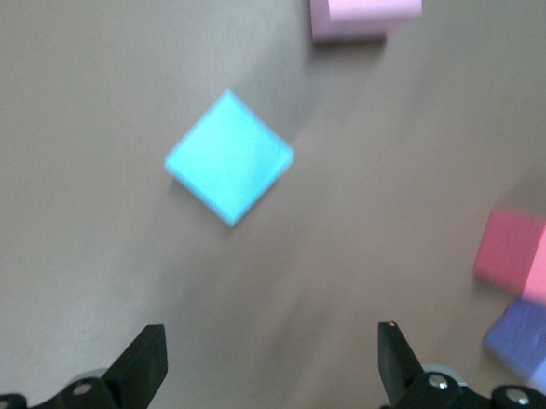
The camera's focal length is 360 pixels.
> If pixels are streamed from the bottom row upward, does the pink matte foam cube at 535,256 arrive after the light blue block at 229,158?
no
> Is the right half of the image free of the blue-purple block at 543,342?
no
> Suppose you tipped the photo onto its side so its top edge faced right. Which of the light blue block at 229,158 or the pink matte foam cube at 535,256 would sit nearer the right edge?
the light blue block
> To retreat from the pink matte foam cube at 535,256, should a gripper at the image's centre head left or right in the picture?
left
